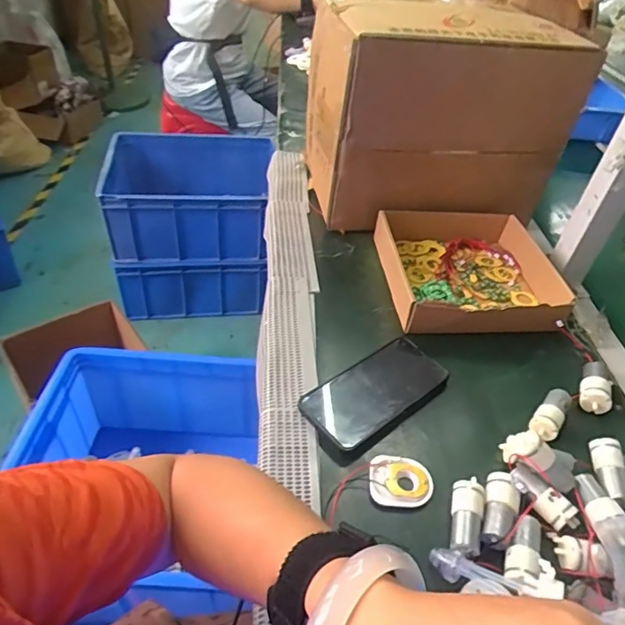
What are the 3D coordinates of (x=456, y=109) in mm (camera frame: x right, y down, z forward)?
(188, -264, 645)

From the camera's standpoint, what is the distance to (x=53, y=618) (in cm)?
23.3

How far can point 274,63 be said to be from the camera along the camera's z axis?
1875mm

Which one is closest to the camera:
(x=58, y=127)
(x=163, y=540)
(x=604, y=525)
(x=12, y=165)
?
(x=163, y=540)

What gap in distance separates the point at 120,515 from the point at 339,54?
667mm

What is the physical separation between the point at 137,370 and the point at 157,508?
2.199ft

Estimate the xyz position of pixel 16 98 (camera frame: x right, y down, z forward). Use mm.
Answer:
(-1265, -914, 2112)

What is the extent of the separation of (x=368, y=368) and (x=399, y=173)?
0.31m

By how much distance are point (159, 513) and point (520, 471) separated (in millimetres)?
324

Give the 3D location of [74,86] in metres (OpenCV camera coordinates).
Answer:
(-1.019, -0.966, 2.119)

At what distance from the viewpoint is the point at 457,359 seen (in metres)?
0.59

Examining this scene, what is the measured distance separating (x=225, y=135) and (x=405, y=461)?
1.39m

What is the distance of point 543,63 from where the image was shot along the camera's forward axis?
24.37 inches

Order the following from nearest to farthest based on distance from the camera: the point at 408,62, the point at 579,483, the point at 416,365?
the point at 579,483
the point at 416,365
the point at 408,62

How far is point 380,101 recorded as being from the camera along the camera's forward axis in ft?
2.06

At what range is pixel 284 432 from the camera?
486mm

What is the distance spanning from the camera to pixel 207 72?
5.292ft

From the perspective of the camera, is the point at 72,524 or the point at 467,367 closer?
the point at 72,524

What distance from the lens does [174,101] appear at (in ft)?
5.57

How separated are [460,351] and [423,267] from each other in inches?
5.76

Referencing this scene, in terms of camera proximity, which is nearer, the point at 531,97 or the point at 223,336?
the point at 531,97

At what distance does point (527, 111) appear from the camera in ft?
2.17

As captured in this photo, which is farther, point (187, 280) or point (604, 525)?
point (187, 280)
